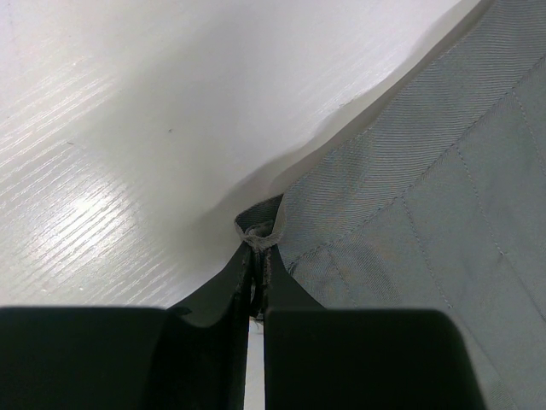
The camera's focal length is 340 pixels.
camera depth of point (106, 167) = 0.134 meters.
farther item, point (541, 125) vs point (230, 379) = Point (541, 125).
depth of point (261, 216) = 0.154 meters.
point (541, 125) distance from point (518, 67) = 0.034 meters.
